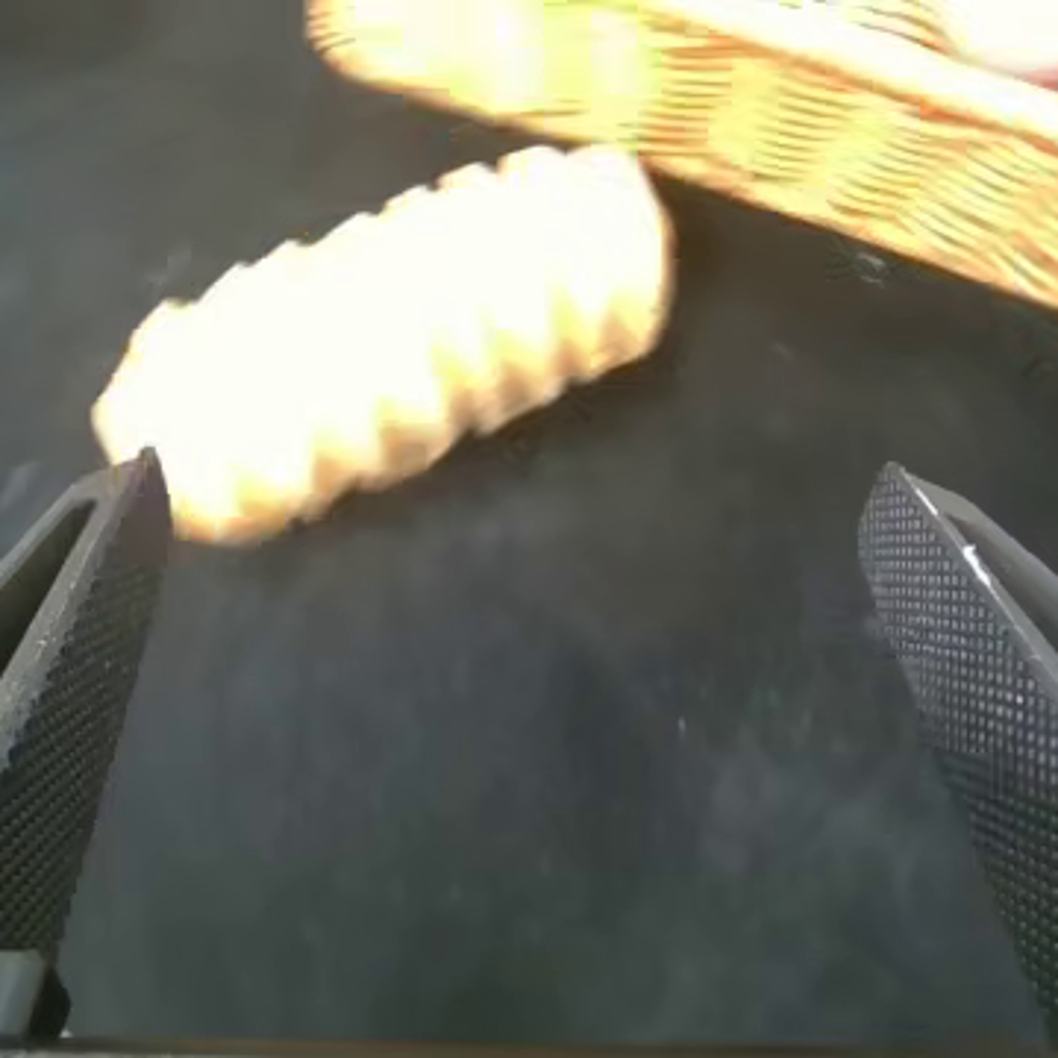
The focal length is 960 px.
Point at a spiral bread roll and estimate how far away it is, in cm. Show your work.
Location: (374, 342)
Opposite edges: (336, 230), (441, 453)
Span in the image = √((441 − 336)² + (453 − 230)²) = 246 px
Actual span ≈ 6.2 cm
Distance = focal length × actual span ÷ span in the image = 960 × 6.2 ÷ 246 = 24.2 cm
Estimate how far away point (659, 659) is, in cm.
24.0
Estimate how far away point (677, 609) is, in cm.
24.2
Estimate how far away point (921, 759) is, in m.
0.231
